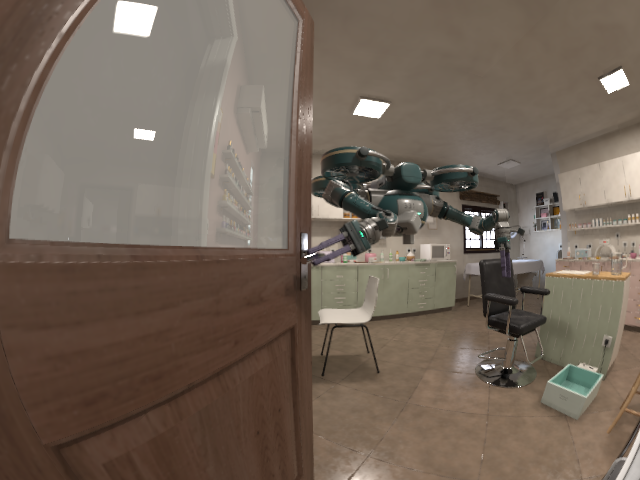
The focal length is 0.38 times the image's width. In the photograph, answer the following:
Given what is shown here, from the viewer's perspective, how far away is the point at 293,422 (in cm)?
55.3

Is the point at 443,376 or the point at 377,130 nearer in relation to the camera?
the point at 443,376

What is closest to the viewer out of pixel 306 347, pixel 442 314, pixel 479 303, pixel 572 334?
pixel 306 347

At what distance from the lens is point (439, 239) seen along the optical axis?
4.073 m

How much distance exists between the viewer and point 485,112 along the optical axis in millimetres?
2082

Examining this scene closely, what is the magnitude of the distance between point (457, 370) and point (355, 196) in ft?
6.099

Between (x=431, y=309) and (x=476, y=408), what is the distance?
247.7 centimetres

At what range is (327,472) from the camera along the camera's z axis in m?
0.740

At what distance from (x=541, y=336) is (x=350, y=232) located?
2.286 m

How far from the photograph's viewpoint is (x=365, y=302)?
217.1 cm

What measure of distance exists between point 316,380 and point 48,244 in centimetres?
193.0

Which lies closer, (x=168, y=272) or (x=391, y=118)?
(x=168, y=272)

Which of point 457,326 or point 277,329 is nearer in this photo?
point 277,329

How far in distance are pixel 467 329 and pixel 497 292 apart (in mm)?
1307

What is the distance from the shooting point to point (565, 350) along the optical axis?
3.614 feet

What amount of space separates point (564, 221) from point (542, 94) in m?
2.266

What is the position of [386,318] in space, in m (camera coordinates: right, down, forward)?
(0.986, 1.164, 3.357)

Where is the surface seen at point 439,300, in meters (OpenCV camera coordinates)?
(1.903, 0.963, 3.437)

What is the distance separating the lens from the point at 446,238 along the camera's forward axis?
4.100 meters

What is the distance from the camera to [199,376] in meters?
0.271

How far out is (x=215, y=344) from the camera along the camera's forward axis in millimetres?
312

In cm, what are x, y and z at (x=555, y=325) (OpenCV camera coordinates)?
(203.1, 73.7, 127.2)

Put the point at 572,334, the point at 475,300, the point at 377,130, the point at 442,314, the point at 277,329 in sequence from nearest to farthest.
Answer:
the point at 277,329 < the point at 572,334 < the point at 377,130 < the point at 442,314 < the point at 475,300
